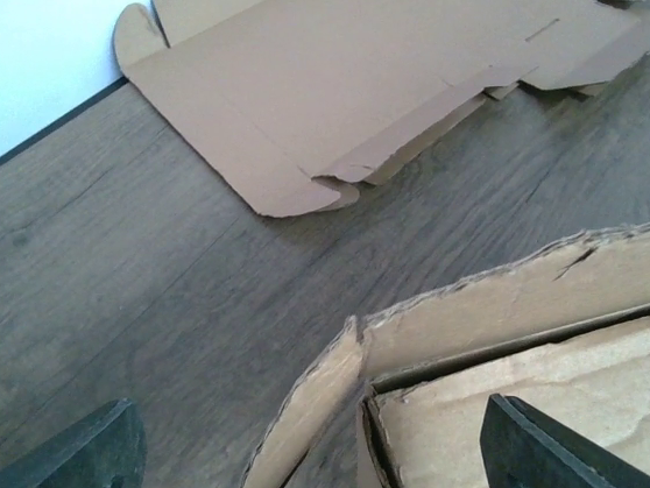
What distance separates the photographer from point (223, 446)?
292 millimetres

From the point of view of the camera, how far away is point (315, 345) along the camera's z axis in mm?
330

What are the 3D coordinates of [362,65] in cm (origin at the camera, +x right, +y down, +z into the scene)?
(4.0, -18.9, 49.1)

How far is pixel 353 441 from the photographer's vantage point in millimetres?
294

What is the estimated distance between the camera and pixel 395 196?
402 millimetres

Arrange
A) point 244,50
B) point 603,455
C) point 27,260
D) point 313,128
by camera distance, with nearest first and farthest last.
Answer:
point 603,455, point 27,260, point 313,128, point 244,50

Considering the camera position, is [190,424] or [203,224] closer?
[190,424]

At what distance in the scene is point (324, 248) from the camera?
37.4cm

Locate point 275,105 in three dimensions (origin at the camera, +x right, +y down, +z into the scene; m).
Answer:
(-0.050, -0.138, 0.459)

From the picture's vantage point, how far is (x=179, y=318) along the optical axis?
341mm

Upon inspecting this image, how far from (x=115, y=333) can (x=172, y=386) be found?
63 millimetres

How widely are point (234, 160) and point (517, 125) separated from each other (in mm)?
273

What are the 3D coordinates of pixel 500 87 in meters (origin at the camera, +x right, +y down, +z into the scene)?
(0.176, -0.157, 0.467)

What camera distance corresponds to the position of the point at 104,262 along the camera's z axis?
1.208 feet

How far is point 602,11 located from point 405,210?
374mm

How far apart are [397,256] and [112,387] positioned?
23.5cm

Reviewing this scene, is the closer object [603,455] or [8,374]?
[603,455]

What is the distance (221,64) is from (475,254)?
332 mm

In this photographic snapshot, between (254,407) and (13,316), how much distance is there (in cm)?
20.5

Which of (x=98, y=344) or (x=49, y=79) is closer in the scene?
(x=98, y=344)

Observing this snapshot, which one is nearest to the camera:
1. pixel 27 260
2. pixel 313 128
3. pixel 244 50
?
pixel 27 260

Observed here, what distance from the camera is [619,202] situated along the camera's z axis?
1.307 ft

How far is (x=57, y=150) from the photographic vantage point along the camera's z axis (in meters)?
0.44
